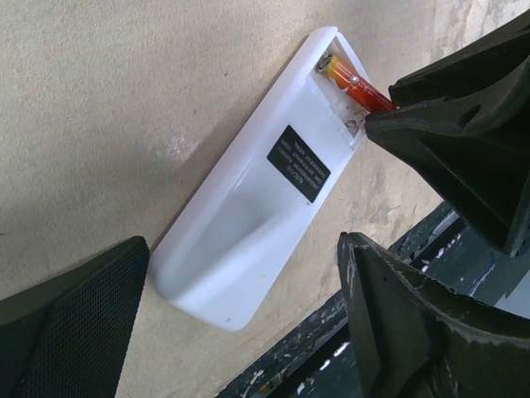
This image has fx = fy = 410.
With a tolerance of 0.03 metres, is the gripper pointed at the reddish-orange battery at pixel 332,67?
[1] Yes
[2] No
2
